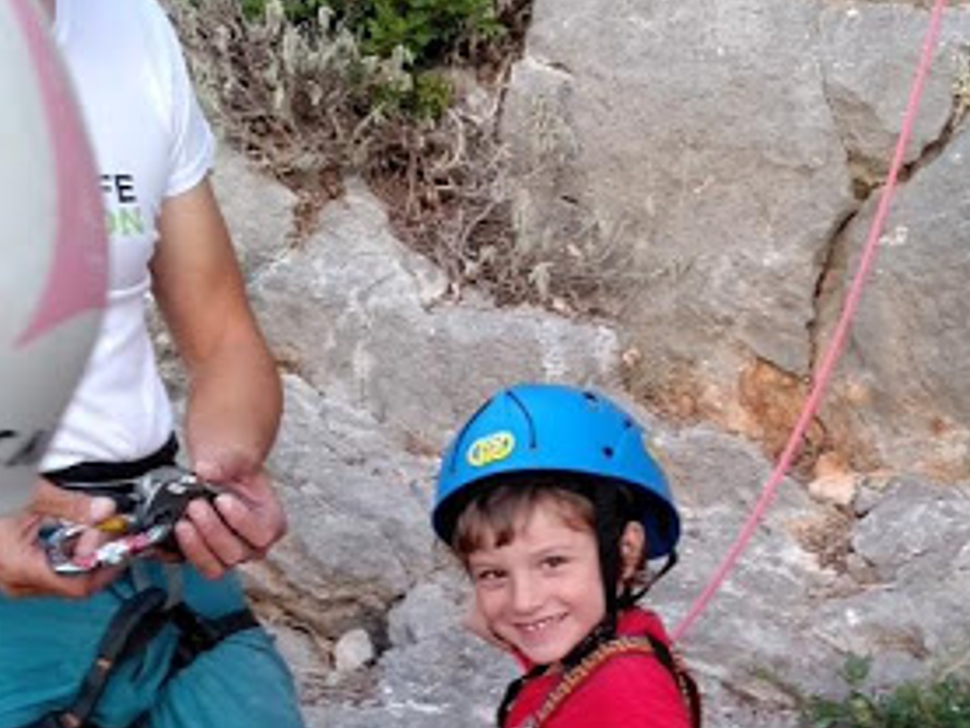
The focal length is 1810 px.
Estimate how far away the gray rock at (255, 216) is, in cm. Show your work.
Endpoints: (224, 149), (264, 266)
Physical size: about 38.5 cm
Size in pixels = sqrt((264 - 224)^2 + (266 - 149)^2) = 124 px
Distance = focal length * physical size / size in pixels = 1810 * 38.5 / 124 = 562.0 cm
